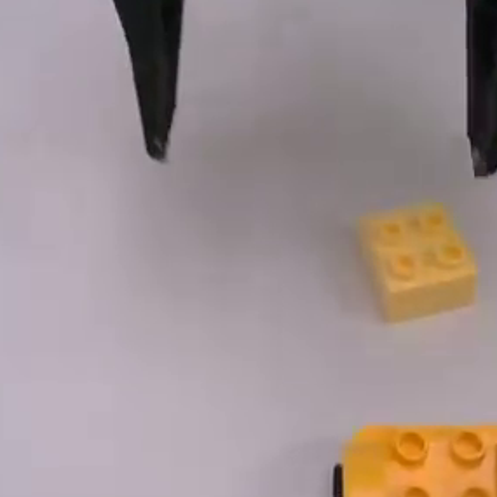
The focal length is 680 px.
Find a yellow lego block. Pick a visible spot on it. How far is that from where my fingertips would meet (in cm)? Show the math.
Where the fingertips would meet: at (273, 470), depth ≈ 9.5 cm
Yellow lego block: at (422, 267), depth ≈ 24.0 cm
Forward = object depth − fingertip depth = 24.0 − 9.5 = 14.5 cm
Right of the fingertips ≈ 5.3 cm
Down from the fingertips ≈ -1.9 cm
Total distance = √(forward² + right² + down²) = √(14.5² + 5.3² + (-1.9)²) = 15.6 cm
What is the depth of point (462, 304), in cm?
24.8
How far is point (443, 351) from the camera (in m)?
0.238
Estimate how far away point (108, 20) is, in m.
0.414
